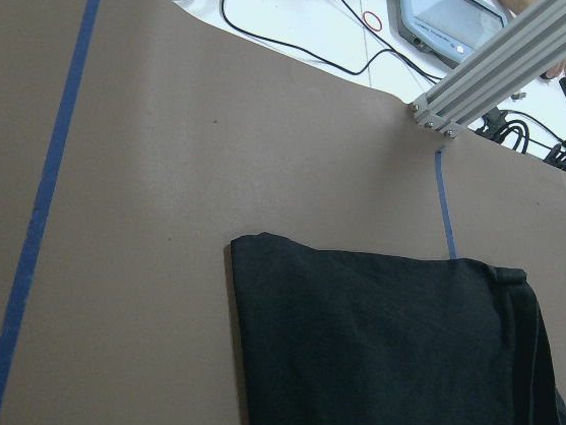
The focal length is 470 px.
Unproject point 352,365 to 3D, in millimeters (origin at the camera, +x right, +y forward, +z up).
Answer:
(55, 374, -122)

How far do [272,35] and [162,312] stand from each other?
487 mm

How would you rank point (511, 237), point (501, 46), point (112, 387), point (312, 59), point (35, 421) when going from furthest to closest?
point (312, 59)
point (511, 237)
point (501, 46)
point (112, 387)
point (35, 421)

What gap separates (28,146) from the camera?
1.090 feet

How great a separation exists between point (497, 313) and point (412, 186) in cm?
15.7

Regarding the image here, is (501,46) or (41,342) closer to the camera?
(41,342)

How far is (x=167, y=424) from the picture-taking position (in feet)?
0.987

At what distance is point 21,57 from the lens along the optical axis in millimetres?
358

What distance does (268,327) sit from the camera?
1.172 ft

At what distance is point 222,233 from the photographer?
38.2 cm

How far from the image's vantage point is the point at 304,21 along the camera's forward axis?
73.3 centimetres

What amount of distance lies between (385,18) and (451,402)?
673 millimetres

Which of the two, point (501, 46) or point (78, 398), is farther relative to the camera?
point (501, 46)

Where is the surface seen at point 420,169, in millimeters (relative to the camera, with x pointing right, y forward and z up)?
(156, 542, 49)

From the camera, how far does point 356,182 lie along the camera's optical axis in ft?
1.584

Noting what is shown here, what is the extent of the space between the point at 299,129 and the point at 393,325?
208 mm

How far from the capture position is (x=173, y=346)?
324 millimetres

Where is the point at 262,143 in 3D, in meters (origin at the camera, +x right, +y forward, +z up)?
(-0.019, 0.442, 0.064)

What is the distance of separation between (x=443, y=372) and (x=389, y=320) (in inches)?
2.69

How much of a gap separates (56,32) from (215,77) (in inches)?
5.45

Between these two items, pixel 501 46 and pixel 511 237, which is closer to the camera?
pixel 501 46

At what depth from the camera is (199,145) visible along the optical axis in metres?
0.406

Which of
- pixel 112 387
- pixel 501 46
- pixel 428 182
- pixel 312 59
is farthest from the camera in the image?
pixel 312 59
